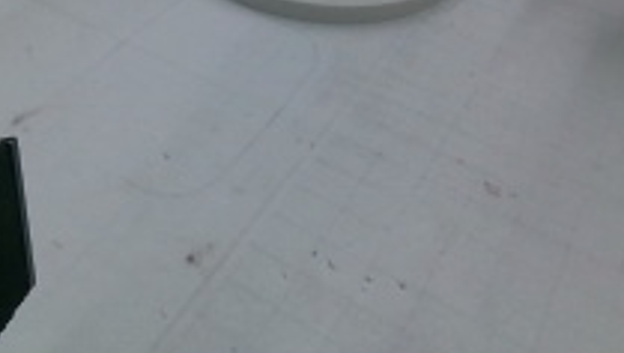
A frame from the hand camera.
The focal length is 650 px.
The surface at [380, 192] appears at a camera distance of 0.31 meters.
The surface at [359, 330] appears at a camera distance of 0.26 meters.
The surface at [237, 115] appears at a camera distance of 0.33 meters.
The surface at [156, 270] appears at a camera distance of 0.27 meters.
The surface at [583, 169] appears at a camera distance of 0.34 meters.
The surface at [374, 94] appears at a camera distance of 0.35 meters.
